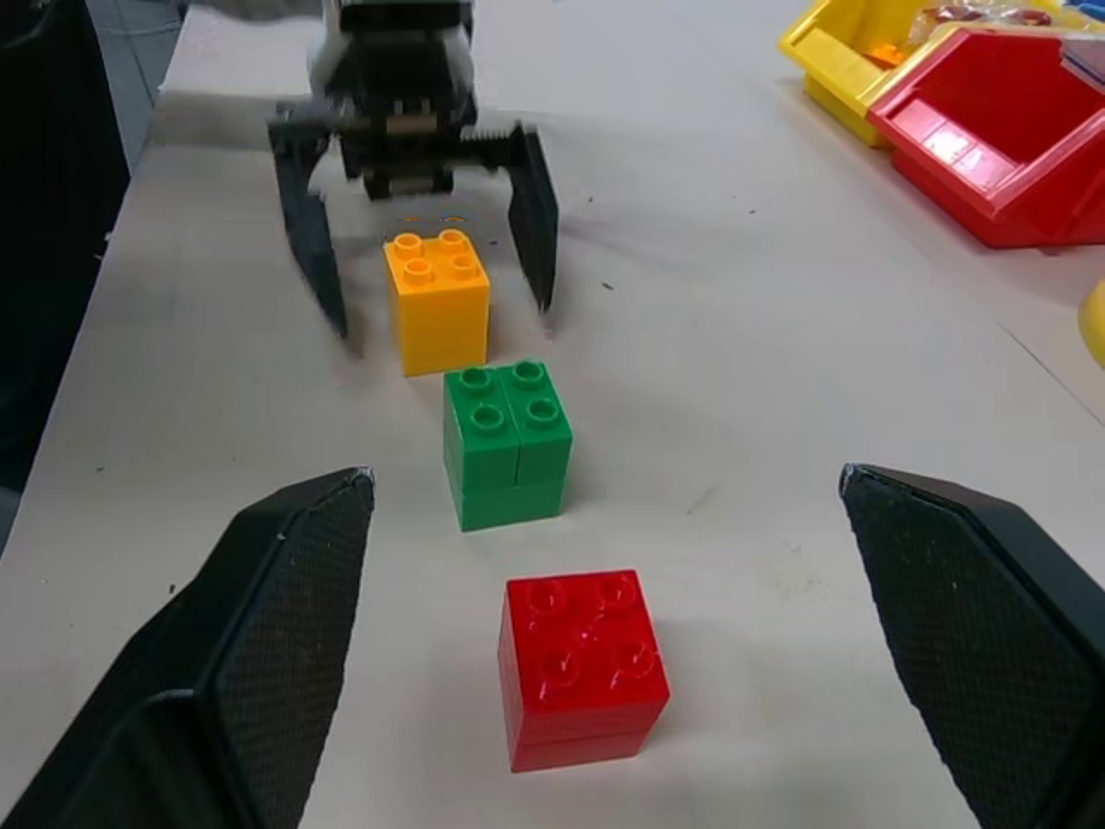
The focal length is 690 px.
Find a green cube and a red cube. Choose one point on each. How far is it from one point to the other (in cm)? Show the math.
Green cube: pixel (539, 415), depth ≈ 18.9 cm
Red cube: pixel (580, 665), depth ≈ 13.7 cm
Offset across the image ≈ 5.1 cm
Depth offset = 18.9 - 13.7 = 5.2 cm
Total distance = sqrt(offset across the image^2 + depth offset^2) = sqrt(5.1^2 + 5.2^2) = 7.3 cm
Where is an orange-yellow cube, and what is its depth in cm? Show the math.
Location: (439, 289)
Edges: (390, 306), (488, 296)
Apparent size = sqrt((488 - 390)^2 + (306 - 296)^2) = 99 px
Actual size ≈ 3.2 cm
Distance = focal length * actual size / apparent size = 690 * 3.2 / 99 = 22.3 cm
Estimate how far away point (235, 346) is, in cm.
24.2
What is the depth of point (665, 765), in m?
0.162
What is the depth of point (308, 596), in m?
0.075
